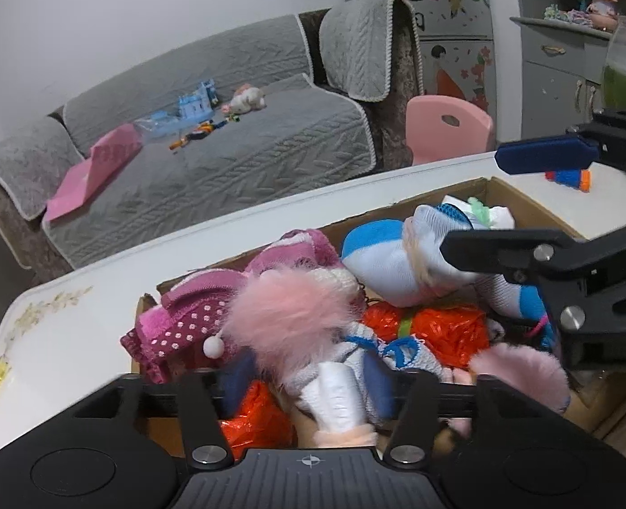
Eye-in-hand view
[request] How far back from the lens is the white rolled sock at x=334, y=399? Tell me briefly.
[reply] Looking through the camera, the white rolled sock at x=334, y=399 is about 15.4 centimeters away.
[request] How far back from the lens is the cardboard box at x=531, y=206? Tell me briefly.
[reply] Looking through the camera, the cardboard box at x=531, y=206 is about 24.0 centimeters away.
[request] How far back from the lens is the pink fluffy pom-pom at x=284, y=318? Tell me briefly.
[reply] Looking through the camera, the pink fluffy pom-pom at x=284, y=318 is about 17.0 centimeters away.
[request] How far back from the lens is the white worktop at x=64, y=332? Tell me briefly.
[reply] Looking through the camera, the white worktop at x=64, y=332 is about 31.0 centimeters away.
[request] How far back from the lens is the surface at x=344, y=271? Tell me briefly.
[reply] Looking through the camera, the surface at x=344, y=271 is about 19.8 centimeters away.
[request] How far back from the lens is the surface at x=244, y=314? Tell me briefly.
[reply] Looking through the camera, the surface at x=244, y=314 is about 17.3 centimeters away.
